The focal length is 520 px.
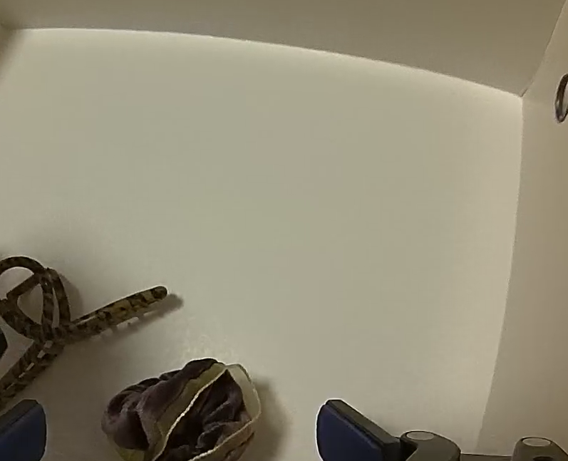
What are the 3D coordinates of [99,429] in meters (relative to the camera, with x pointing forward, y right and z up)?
(0.225, -0.084, -0.093)

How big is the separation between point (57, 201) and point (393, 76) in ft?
0.644

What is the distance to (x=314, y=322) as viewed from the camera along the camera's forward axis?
9.43 inches

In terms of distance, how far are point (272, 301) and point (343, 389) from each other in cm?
5.2

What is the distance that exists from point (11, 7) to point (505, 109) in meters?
0.306

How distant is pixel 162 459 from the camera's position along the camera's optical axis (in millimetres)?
178

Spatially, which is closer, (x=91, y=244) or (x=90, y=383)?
(x=90, y=383)

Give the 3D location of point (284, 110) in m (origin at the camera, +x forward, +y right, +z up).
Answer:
(0.280, 0.002, 0.064)

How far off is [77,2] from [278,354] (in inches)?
9.13

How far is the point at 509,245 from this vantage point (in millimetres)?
245

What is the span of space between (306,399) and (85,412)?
10.4 cm

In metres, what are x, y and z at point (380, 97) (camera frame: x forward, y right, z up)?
(0.279, 0.053, 0.071)

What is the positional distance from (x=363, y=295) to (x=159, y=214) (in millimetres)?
108

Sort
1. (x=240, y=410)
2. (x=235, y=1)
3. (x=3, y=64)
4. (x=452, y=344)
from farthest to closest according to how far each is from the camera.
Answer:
(x=3, y=64)
(x=235, y=1)
(x=452, y=344)
(x=240, y=410)

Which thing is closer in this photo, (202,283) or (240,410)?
(240,410)

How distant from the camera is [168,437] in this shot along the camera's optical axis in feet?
0.588

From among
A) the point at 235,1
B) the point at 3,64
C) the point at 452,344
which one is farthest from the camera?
the point at 3,64

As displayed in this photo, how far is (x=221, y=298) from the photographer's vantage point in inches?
9.70

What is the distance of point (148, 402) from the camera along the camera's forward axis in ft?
0.602

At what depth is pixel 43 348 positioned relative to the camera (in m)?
0.229

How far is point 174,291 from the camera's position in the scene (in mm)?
249

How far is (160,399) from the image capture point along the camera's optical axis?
185mm

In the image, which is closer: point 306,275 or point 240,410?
point 240,410
